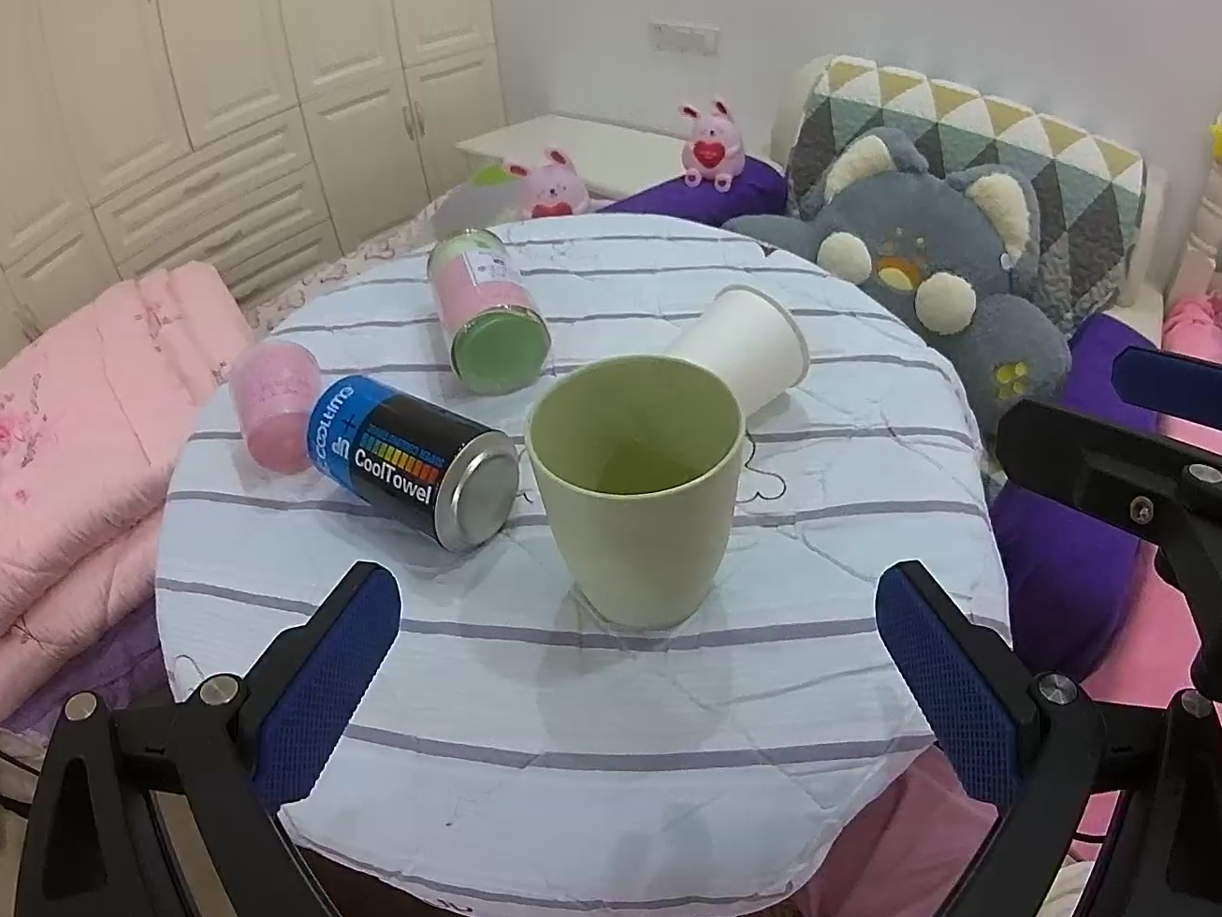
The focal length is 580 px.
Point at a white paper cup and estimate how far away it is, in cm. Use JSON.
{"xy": [746, 346], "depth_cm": 29.3}
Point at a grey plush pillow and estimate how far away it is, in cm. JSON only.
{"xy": [938, 271], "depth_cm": 75.9}
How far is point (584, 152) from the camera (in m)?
1.473
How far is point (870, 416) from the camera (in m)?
0.334
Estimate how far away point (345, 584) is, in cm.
9.5
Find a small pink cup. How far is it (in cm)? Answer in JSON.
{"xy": [273, 407], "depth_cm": 29.8}
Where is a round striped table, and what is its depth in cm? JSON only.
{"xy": [610, 703], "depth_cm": 21.6}
